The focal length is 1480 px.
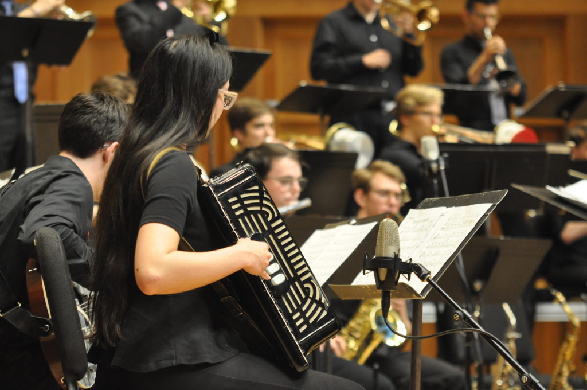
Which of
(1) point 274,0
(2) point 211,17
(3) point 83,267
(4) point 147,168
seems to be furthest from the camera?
(1) point 274,0

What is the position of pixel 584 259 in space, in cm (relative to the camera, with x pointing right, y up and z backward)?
(205, -45, -1041)

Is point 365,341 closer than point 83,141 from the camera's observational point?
No

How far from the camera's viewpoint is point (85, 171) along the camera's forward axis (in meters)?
5.15

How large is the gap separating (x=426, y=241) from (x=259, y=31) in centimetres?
1039

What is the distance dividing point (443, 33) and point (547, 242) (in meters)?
8.32

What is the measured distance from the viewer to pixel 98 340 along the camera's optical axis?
4.04 m

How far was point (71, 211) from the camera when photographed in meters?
4.60

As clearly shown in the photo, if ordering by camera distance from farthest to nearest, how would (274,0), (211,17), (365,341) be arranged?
(274,0) > (211,17) > (365,341)

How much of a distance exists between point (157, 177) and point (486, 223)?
6.02 meters

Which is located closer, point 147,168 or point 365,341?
point 147,168

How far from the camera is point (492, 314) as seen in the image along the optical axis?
9273 millimetres

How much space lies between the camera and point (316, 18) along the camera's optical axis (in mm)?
14711

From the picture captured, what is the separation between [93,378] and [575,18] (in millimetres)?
10675

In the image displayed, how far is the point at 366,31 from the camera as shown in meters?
11.5

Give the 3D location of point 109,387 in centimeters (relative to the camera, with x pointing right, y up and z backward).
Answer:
(-50, -52, -398)

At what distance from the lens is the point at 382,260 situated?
400 centimetres

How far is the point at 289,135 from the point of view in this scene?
36.7 feet

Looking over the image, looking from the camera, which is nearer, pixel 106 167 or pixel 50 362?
pixel 50 362

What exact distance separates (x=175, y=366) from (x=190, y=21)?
237 inches

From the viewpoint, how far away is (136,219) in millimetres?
3910

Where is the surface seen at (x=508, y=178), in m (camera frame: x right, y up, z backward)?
(1.21, 0.09, -8.34)

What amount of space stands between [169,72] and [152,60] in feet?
0.28
